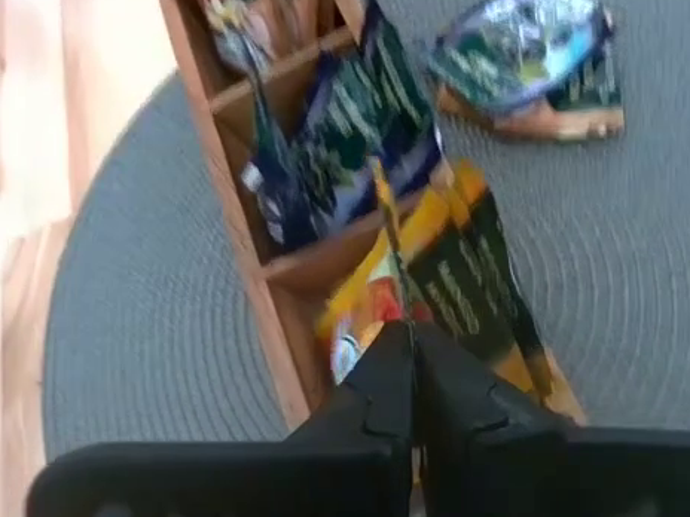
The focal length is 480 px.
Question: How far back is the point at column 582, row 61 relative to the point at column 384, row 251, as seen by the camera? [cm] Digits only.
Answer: 4.6

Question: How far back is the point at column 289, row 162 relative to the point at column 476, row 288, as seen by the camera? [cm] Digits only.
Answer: 4.6

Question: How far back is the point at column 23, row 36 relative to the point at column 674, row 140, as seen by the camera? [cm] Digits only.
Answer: 14.3

